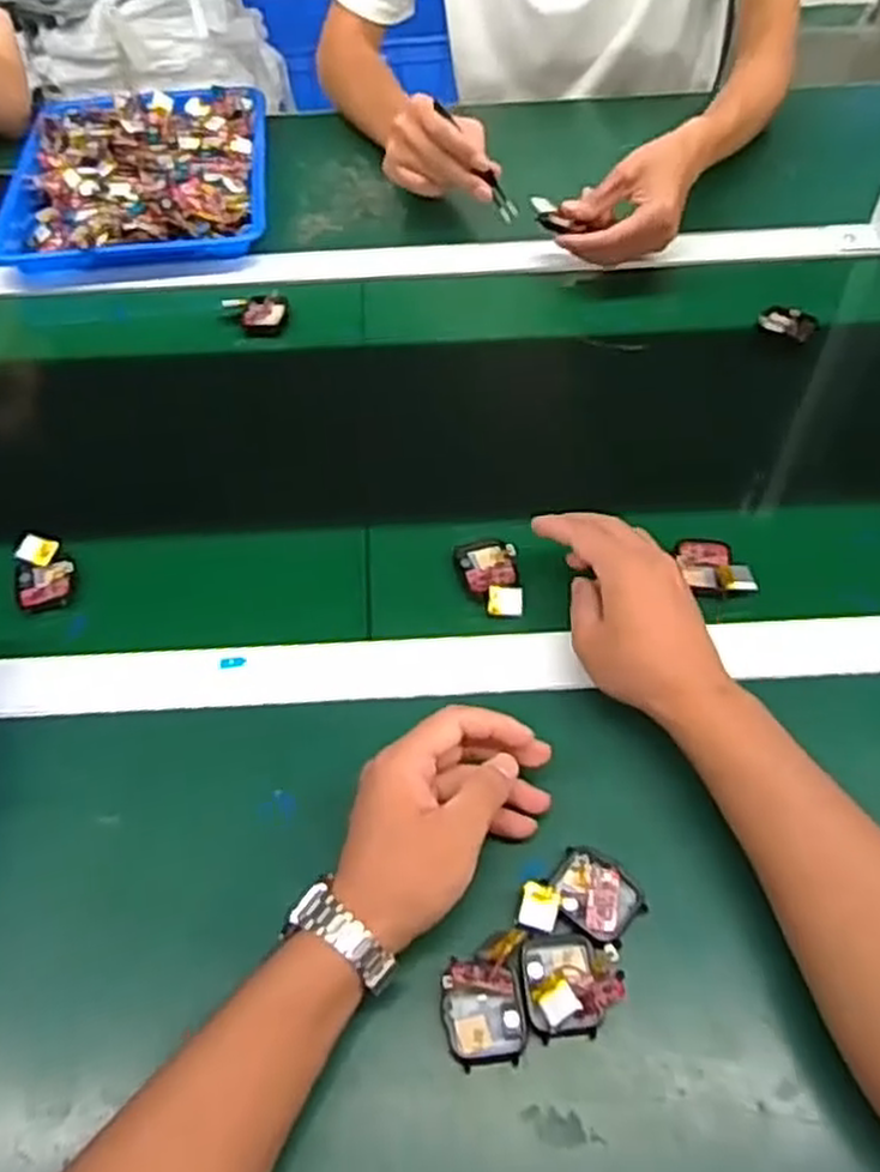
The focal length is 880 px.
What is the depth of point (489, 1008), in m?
0.41
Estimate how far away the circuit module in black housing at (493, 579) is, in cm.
58.0
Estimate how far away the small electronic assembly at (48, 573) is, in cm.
59.0
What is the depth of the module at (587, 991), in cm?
43.0
